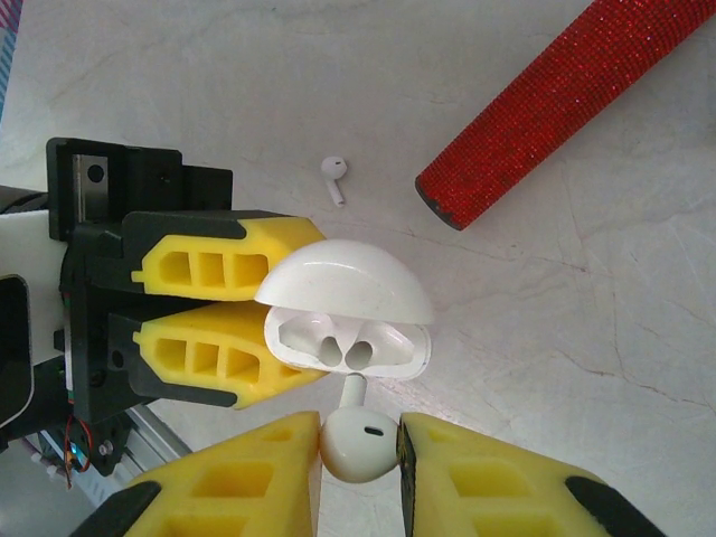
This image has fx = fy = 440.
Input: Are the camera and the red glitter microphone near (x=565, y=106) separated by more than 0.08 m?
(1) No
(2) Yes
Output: 2
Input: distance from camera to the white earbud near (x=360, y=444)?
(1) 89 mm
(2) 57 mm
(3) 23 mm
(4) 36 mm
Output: 1
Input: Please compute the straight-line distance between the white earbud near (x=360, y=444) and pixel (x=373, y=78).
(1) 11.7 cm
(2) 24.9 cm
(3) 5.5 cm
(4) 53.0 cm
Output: 2
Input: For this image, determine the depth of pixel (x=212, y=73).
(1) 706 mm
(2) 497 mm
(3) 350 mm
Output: 3
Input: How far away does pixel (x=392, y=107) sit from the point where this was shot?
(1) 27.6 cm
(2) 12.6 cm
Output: 1
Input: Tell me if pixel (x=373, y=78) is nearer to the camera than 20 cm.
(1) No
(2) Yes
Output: 1
